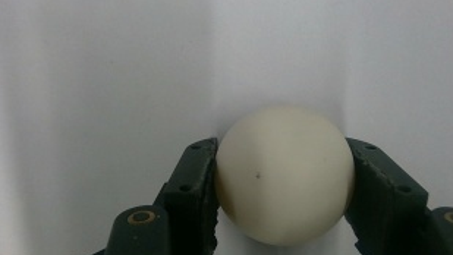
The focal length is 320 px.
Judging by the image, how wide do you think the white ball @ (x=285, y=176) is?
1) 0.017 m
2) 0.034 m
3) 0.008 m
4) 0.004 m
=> 2
